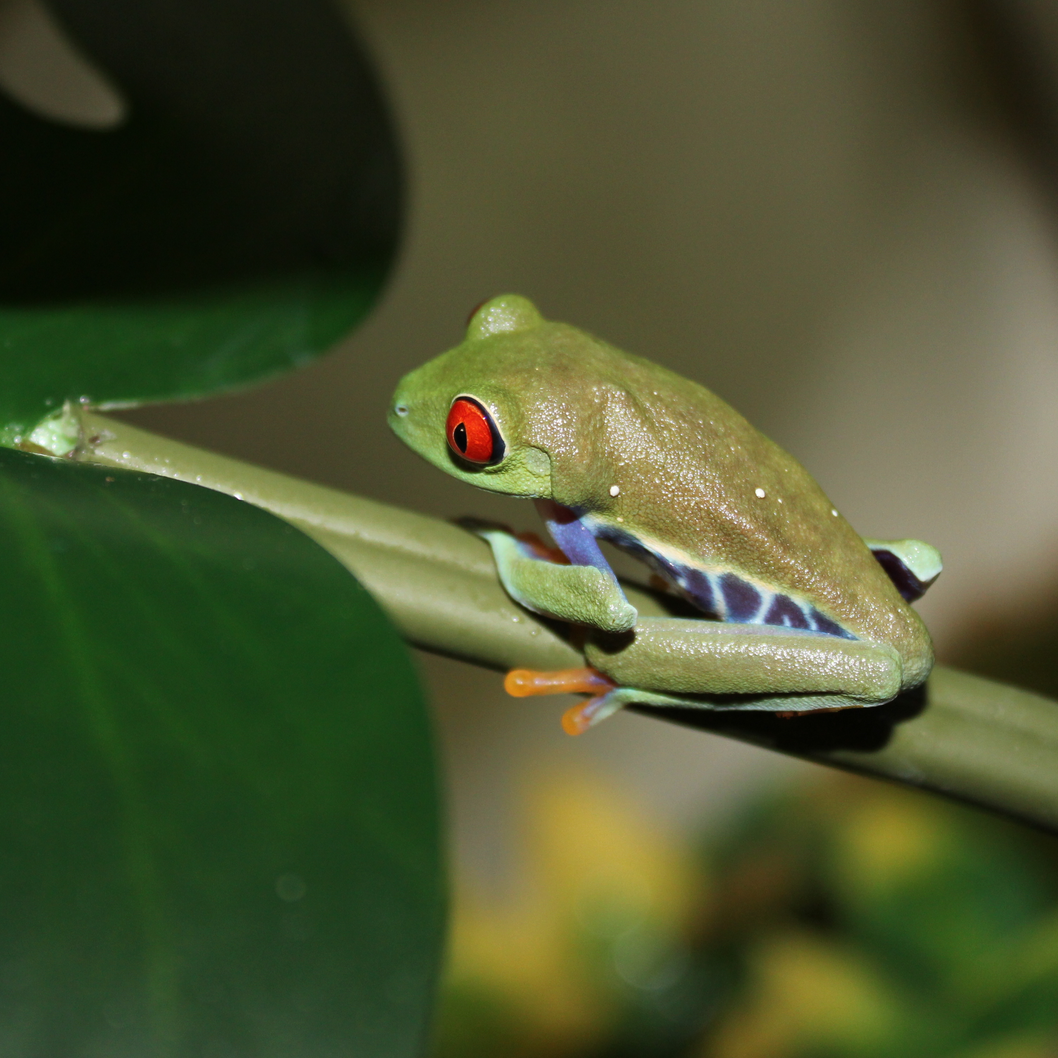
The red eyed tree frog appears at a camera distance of 12.5cm.
